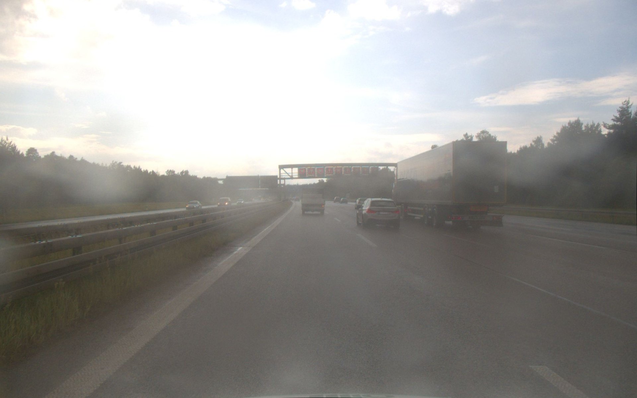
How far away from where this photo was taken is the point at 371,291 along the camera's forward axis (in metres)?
8.82

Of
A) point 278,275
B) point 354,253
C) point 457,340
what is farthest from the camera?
point 354,253

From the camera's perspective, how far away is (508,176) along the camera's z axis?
78.1 feet

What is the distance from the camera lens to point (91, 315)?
6.52 m

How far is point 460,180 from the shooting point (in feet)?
77.1

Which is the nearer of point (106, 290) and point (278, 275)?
point (106, 290)

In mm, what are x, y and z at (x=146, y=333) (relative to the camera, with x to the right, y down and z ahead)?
(-2020, 1499, 6106)

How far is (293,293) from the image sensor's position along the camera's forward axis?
8687 mm

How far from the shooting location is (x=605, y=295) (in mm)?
8876

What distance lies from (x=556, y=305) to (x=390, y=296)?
243 centimetres

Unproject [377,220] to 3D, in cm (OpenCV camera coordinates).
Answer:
(247, 107, 2459)

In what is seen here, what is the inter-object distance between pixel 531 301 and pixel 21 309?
22.4 ft

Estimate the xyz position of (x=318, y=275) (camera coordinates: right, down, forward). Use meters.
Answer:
(-0.11, 1.55, 11.02)

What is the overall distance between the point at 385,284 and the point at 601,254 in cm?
859

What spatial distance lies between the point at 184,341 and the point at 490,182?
19.9 metres

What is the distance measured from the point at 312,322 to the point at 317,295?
2.00 metres

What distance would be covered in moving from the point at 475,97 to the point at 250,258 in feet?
46.7

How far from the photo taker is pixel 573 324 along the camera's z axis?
6.63 meters

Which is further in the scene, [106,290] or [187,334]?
[106,290]

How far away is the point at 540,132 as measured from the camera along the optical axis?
76.6 feet

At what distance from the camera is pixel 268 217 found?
36.7 meters

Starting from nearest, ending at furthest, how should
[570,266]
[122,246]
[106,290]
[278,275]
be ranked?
[106,290], [122,246], [278,275], [570,266]

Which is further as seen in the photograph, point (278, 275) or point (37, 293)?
point (278, 275)
